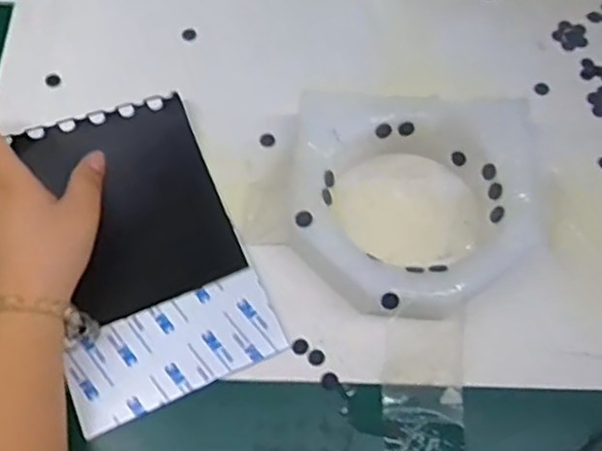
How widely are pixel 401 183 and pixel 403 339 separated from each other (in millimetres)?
111

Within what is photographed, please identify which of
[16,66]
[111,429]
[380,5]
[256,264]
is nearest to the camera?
[111,429]

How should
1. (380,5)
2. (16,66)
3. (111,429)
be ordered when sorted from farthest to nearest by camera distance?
(380,5) → (16,66) → (111,429)

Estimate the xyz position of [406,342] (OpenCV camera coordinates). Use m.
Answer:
(0.061, 0.068, 0.394)

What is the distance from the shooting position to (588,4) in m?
0.517

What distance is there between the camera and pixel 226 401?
0.383m

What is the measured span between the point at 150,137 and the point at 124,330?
12.8 centimetres

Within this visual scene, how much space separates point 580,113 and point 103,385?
0.361 m

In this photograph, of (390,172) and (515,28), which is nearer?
(390,172)

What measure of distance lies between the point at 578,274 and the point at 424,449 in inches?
5.76

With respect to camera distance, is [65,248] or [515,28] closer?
[65,248]

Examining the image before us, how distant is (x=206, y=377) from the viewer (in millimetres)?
387

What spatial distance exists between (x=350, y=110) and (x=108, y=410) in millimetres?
230

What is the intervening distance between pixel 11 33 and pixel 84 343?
24.7 centimetres

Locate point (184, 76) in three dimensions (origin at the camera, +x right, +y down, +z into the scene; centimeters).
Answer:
(-8.4, -10.8, 48.6)

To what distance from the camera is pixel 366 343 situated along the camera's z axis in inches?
15.60

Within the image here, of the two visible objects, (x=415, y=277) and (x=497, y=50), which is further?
(x=497, y=50)

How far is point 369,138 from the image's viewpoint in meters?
0.424

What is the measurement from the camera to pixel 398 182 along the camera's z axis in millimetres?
453

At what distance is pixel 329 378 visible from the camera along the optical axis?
391mm

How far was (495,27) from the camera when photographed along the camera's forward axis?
517 millimetres

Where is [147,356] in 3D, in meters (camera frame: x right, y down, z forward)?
(-0.089, 0.076, 0.391)

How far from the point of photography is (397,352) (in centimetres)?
39.4
